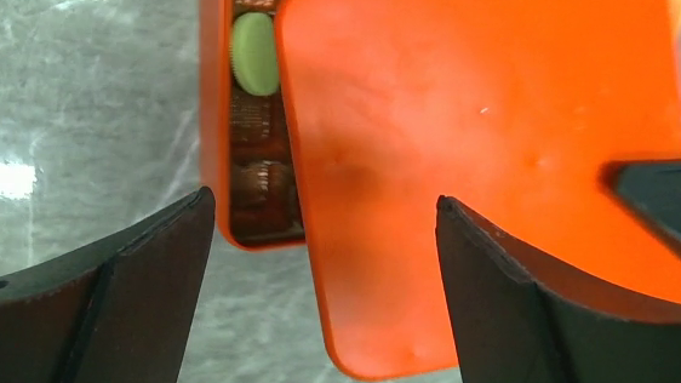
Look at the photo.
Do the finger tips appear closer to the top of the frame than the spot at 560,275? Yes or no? Yes.
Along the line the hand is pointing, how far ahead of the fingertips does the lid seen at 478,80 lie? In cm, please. About 6.7cm.
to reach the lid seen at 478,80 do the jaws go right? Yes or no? yes
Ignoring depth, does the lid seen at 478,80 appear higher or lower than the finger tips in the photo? Higher.
